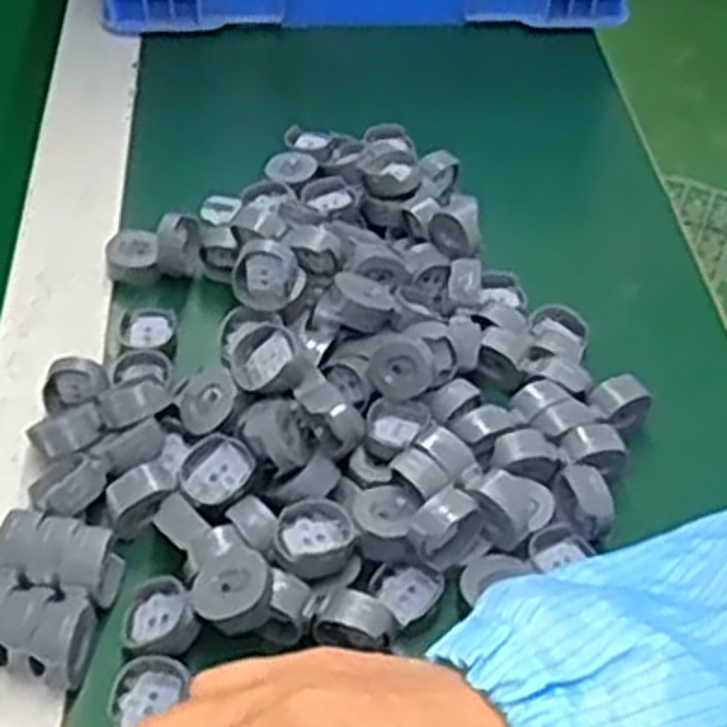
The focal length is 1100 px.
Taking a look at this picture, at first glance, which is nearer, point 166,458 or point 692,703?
point 692,703

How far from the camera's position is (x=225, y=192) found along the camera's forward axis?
22.74 inches

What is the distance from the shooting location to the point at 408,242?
0.55 metres

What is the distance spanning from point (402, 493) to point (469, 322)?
0.10 metres

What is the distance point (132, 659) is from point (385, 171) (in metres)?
0.27

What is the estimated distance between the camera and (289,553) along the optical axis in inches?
15.98

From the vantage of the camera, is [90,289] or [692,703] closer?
[692,703]

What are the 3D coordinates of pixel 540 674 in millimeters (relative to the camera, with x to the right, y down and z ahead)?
(51, 88, 320)

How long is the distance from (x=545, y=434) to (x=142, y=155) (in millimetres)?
285

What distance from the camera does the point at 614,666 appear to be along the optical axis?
12.53 inches

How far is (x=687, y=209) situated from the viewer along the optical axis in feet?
5.47

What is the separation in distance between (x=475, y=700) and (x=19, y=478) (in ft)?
0.73

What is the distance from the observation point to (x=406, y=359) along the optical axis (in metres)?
0.46

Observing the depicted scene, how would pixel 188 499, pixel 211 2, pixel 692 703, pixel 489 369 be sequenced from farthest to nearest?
pixel 211 2, pixel 489 369, pixel 188 499, pixel 692 703

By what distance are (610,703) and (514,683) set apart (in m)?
0.03

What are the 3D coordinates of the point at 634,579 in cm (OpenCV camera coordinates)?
(9.7, 7.7, 39.6)

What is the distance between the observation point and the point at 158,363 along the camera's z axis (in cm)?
48.4

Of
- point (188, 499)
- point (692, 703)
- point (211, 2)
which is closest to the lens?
point (692, 703)

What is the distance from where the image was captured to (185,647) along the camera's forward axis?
398mm

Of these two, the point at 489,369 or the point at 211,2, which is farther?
the point at 211,2

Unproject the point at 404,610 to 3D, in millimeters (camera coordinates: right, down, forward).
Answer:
(16, 91, 414)

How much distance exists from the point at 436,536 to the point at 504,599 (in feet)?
0.18

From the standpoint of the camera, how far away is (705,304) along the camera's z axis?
0.54m
